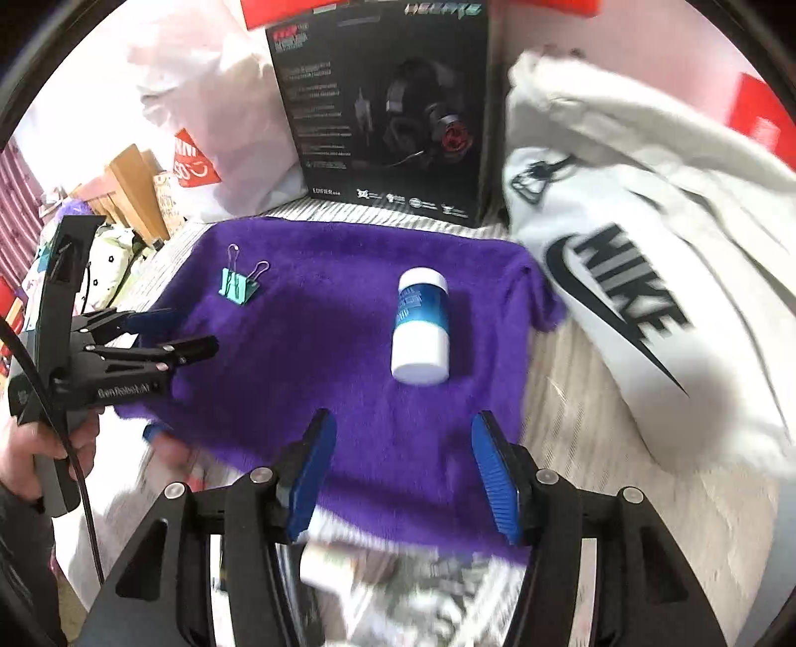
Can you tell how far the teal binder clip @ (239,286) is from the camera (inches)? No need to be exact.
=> 10 in
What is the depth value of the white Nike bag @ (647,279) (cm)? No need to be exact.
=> 14 cm
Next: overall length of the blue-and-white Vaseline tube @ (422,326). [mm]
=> 83 mm
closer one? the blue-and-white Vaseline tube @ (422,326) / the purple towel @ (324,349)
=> the blue-and-white Vaseline tube
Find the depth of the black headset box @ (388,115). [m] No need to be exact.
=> 0.22 m
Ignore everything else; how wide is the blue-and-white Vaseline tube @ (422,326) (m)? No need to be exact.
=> 0.04 m
